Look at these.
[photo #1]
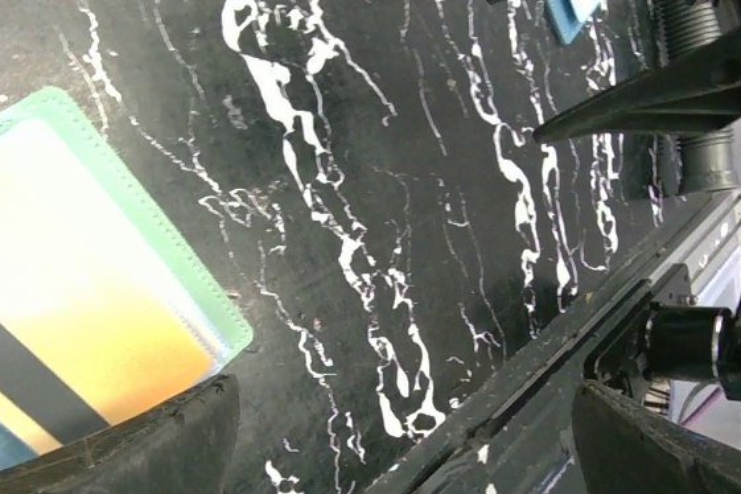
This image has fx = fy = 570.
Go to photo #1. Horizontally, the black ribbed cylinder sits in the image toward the right.
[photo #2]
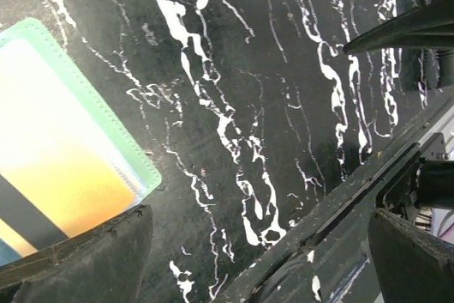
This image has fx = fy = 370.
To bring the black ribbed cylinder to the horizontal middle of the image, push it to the left.
